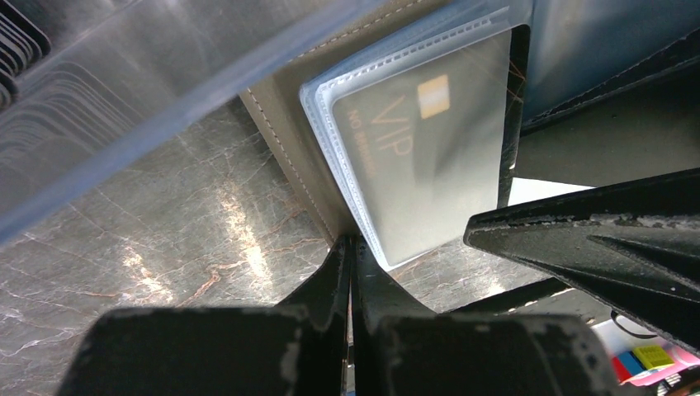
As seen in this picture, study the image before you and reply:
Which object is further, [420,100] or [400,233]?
[400,233]

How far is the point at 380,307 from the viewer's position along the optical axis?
0.256 ft

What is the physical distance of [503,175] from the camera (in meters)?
0.132

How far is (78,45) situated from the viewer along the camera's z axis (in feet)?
0.257

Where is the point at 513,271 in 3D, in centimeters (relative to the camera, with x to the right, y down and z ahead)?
(10.1, 4.6, 22.8)

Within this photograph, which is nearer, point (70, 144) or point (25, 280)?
point (70, 144)

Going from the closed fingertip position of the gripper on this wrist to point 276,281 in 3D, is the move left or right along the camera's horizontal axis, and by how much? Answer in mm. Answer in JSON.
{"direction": "left", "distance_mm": 34}

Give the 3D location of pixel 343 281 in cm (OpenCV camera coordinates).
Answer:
(-0.3, 2.2, 9.6)

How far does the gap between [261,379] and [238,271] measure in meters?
0.125

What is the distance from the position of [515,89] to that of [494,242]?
0.048 metres

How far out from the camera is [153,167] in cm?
10.4

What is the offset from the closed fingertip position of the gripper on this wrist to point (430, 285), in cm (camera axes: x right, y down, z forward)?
(4.6, 3.2, 5.9)

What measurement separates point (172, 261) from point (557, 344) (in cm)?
13.3

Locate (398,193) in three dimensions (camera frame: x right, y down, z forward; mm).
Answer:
(14, -2, 118)

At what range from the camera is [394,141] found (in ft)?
0.343

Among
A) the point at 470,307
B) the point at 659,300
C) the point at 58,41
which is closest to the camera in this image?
the point at 58,41

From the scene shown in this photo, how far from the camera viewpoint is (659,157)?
108 mm

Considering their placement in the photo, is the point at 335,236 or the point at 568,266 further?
the point at 335,236

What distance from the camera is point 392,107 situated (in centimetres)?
9.8

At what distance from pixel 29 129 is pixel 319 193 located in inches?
3.06

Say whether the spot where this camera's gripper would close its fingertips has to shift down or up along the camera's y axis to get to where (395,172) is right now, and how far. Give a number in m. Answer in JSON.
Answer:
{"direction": "up", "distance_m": 0.027}

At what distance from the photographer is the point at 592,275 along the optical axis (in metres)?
0.104

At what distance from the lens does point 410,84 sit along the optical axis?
9.6cm

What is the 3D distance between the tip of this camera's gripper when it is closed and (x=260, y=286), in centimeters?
4.7

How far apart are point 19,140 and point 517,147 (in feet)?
0.471

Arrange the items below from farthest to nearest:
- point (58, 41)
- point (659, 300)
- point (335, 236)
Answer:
point (335, 236)
point (659, 300)
point (58, 41)
